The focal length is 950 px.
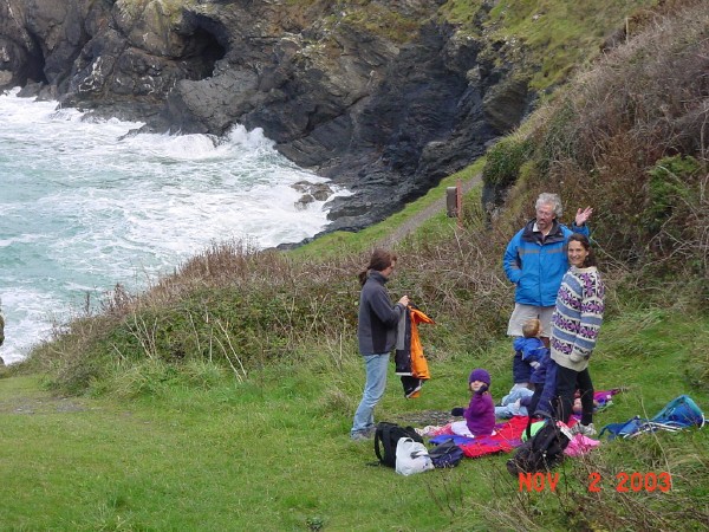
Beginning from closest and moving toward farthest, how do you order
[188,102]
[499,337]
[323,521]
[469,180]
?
[323,521] → [499,337] → [469,180] → [188,102]

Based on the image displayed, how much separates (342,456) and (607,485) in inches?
149

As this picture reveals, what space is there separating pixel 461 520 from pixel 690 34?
11.5 meters

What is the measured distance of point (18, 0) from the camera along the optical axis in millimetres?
66625

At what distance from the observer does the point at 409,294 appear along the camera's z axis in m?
14.6

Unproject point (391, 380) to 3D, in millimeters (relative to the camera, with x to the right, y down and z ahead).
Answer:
(463, 1420, 11805)

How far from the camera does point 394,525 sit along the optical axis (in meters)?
7.00

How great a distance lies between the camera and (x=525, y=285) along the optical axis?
9.92 m

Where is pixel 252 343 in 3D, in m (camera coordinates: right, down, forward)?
(-1.56, 1.18, 14.49)

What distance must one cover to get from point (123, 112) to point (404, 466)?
51932mm

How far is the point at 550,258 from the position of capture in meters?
9.73

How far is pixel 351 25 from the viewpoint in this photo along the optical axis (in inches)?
1852

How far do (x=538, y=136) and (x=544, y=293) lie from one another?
989cm

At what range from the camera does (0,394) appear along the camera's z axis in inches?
614

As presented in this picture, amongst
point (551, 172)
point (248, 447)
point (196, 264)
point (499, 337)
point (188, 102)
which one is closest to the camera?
point (248, 447)

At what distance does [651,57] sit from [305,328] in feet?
24.2

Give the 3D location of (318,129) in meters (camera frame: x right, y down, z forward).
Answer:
(-1.77, -6.69, 46.47)

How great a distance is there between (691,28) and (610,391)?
8.70 metres

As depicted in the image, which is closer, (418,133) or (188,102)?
(418,133)

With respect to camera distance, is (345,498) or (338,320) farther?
(338,320)

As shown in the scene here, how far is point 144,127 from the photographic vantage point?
52469mm

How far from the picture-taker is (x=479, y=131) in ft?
117

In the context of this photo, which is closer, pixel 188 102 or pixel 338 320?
pixel 338 320
